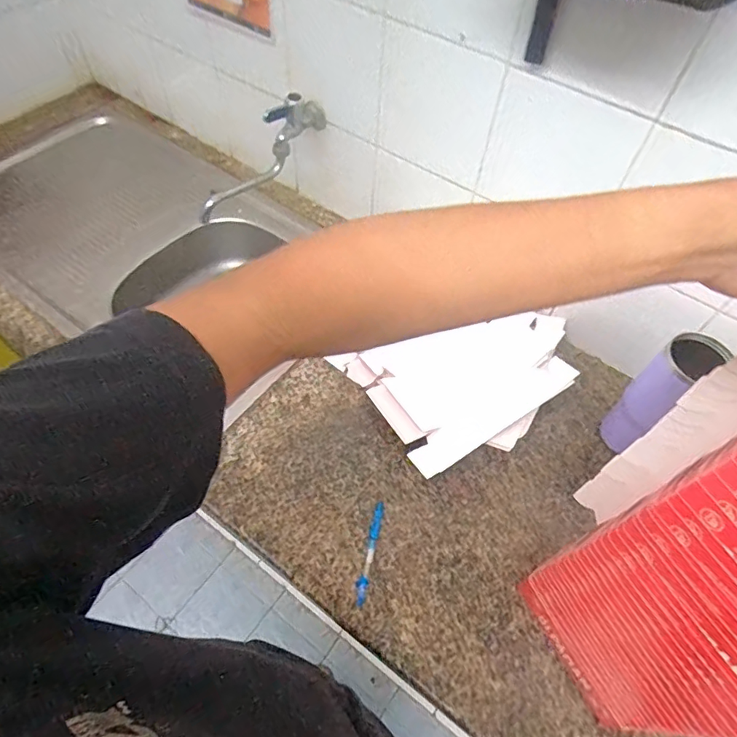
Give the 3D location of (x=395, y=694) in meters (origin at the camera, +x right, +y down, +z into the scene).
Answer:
(0.067, 0.802, 1.230)

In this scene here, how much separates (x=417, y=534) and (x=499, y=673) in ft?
0.614

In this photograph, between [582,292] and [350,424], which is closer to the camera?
[582,292]

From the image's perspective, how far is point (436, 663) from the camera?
608 mm

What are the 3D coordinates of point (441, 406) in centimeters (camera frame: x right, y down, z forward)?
(11.1, 5.8, 75.6)

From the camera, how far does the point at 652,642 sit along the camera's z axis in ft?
1.460

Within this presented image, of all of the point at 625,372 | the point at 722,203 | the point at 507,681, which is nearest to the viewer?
the point at 722,203

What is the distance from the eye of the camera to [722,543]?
1.103 ft

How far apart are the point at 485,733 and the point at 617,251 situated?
57.6 cm

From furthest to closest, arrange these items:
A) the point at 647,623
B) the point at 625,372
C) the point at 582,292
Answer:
the point at 625,372 → the point at 647,623 → the point at 582,292

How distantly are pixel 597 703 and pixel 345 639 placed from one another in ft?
2.810

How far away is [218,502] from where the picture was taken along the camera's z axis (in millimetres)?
705

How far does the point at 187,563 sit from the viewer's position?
1348 millimetres

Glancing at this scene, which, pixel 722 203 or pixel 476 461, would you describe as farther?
pixel 476 461

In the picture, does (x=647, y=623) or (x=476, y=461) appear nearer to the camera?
(x=647, y=623)

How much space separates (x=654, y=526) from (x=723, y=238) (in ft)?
0.836

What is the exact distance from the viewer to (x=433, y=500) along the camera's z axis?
2.336 ft

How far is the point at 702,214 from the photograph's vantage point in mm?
222

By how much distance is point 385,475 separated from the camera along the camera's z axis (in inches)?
28.68

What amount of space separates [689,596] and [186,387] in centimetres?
39.9

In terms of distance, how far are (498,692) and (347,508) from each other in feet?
0.933

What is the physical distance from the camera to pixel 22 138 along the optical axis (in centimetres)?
112.2

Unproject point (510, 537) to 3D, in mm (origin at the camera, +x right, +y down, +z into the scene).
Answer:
(196, 234, 690)
